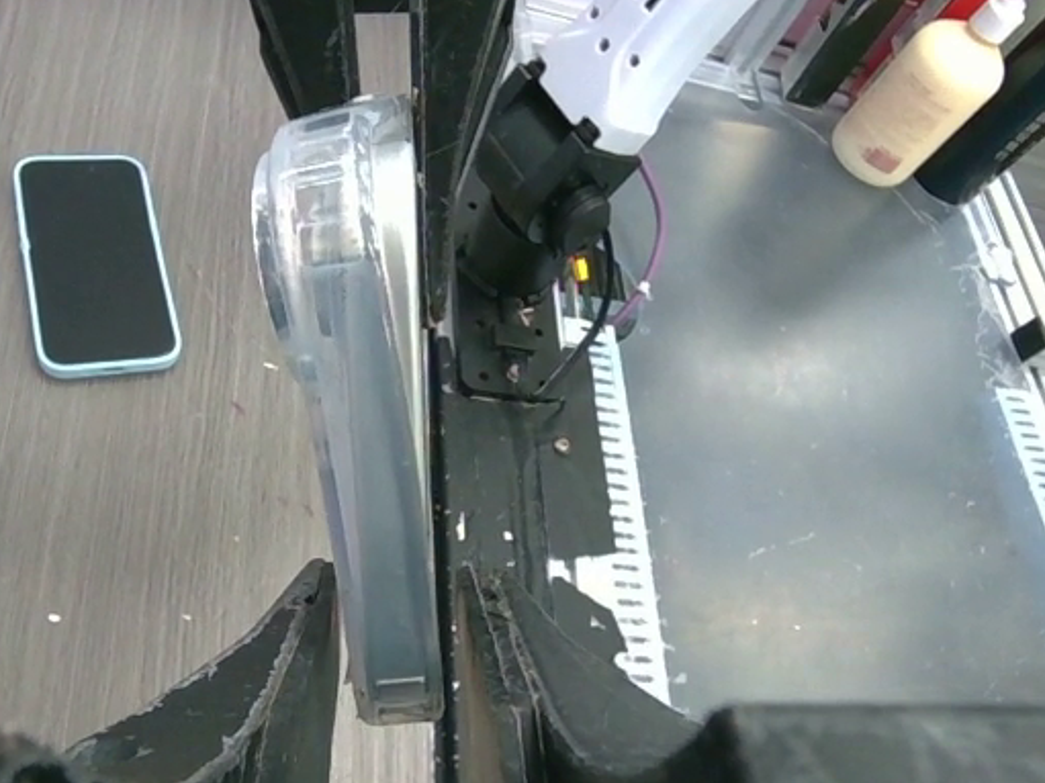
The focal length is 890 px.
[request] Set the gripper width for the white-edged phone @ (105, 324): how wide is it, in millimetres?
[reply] roughly 75 millimetres
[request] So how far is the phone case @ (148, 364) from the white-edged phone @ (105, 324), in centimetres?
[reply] About 3.4 centimetres apart.
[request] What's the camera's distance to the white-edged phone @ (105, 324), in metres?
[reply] About 0.492 metres from the camera.
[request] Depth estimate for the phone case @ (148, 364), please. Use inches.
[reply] That's 19.3 inches.
